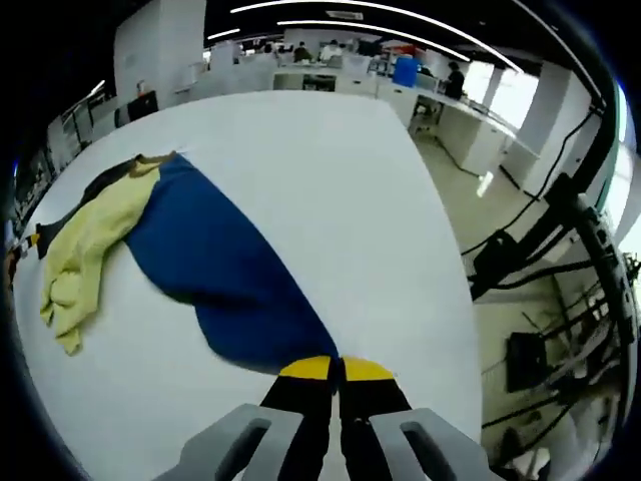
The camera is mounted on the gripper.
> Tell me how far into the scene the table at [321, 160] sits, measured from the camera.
11.7 in or so.
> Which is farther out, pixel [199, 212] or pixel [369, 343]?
Pixel [199, 212].
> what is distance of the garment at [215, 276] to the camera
6.4 in or so.
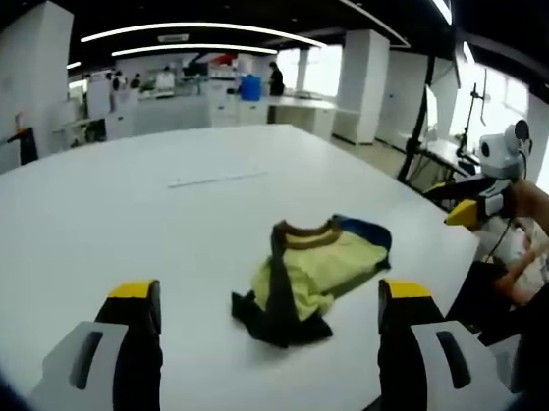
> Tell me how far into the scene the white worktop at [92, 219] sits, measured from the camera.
13.3 in or so.
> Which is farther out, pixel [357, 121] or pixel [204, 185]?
Pixel [357, 121].
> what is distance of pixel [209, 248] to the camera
13.4 in or so.
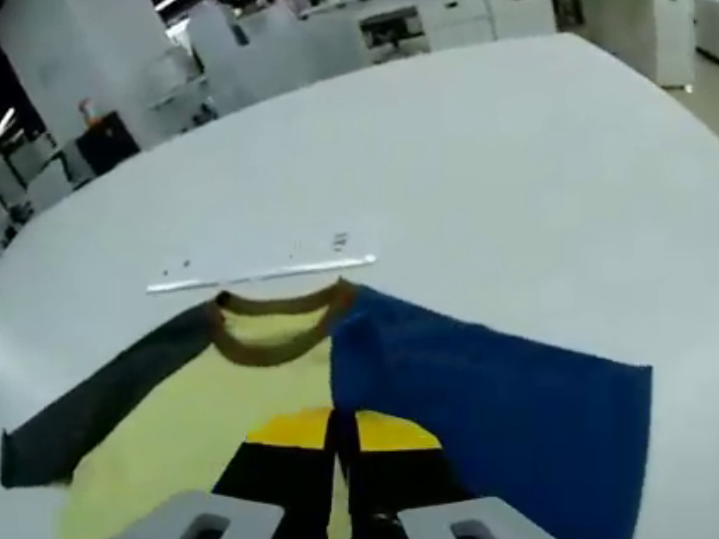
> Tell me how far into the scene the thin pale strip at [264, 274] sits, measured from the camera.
13.5 in or so.
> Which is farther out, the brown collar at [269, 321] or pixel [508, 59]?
Pixel [508, 59].
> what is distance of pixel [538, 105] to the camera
15.9 in or so.
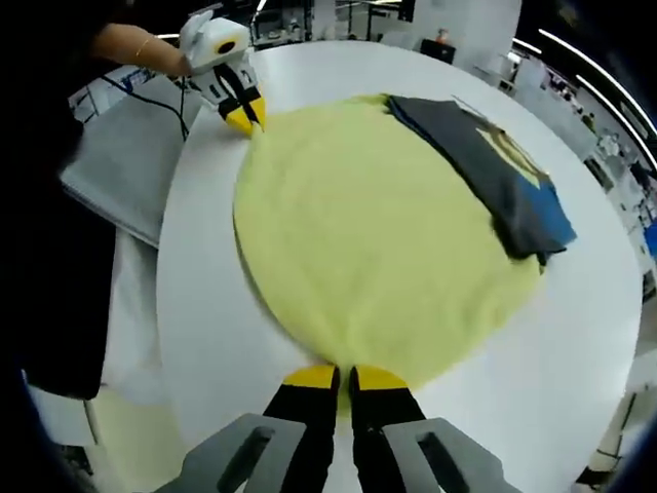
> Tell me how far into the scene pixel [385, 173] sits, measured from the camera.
7.4 in or so.
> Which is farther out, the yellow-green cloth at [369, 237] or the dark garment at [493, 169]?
The dark garment.
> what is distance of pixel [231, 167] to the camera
7.8 in or so.
